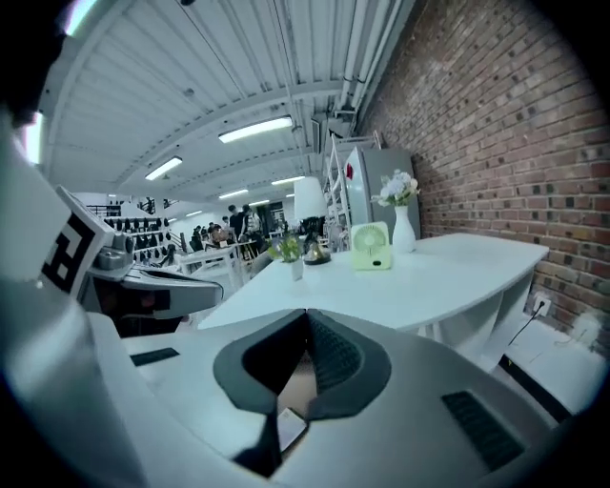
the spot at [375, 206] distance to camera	45.2 inches
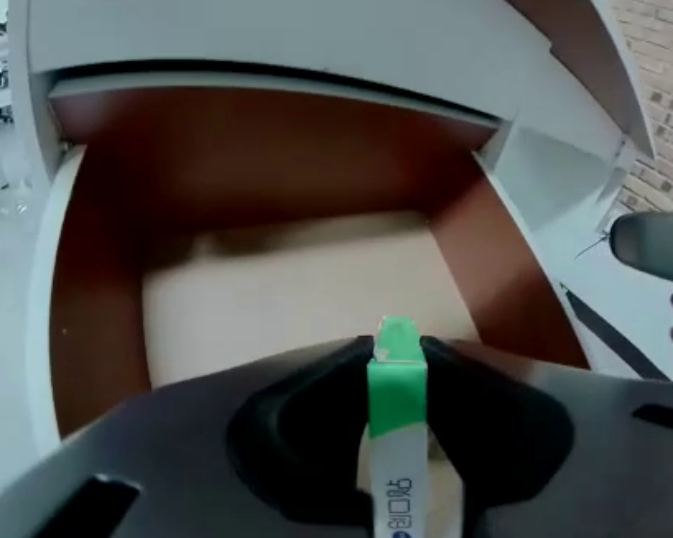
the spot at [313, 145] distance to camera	5.9 inches
